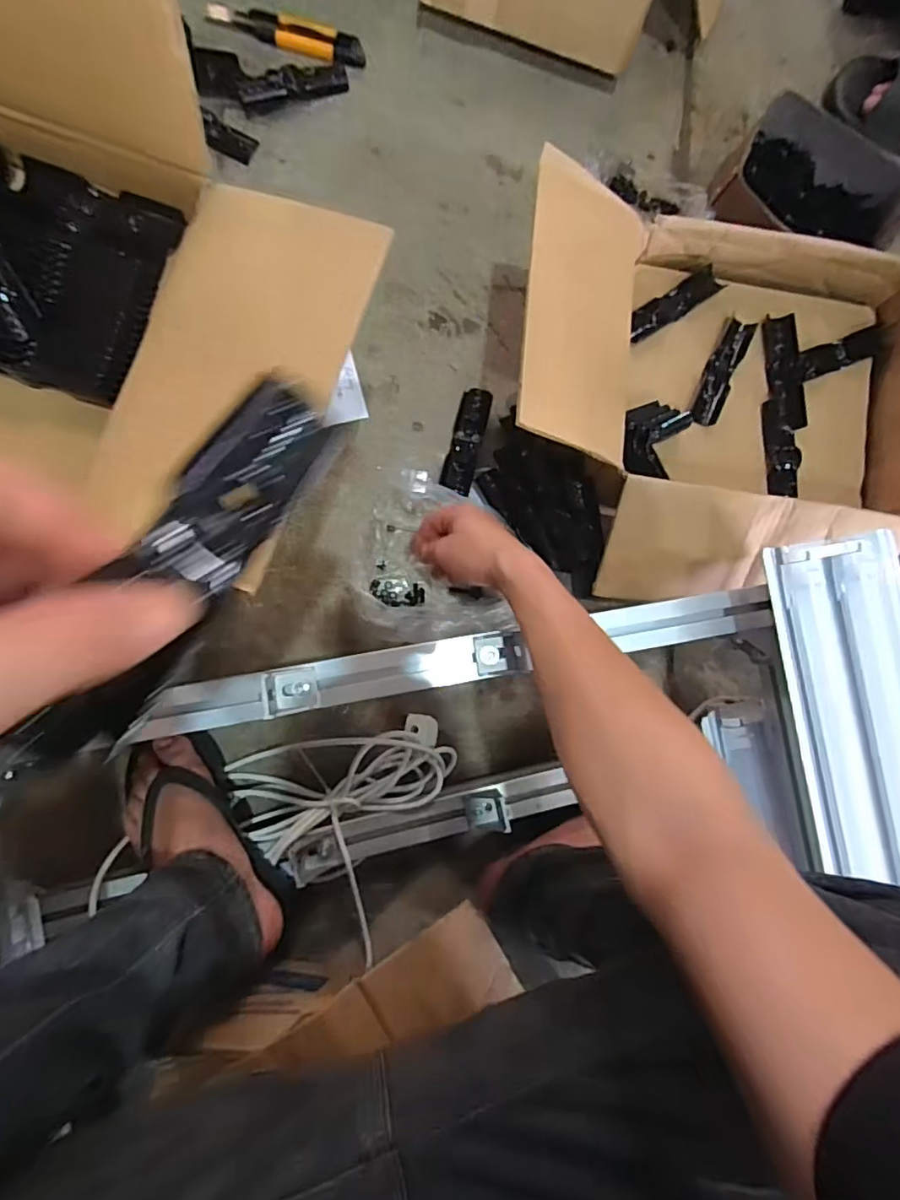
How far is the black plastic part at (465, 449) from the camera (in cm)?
65.9
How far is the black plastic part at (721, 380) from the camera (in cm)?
62.8
